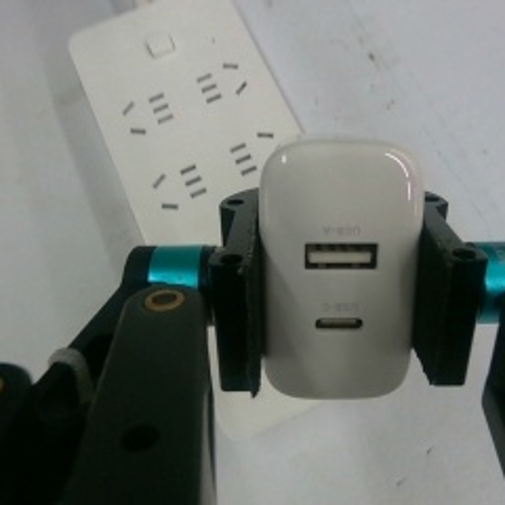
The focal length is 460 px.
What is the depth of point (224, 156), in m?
0.213
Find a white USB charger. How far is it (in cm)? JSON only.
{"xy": [337, 268], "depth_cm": 8.9}
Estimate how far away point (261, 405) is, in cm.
18.5
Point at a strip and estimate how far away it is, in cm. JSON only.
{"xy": [194, 114], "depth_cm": 21.9}
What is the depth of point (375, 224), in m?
0.087
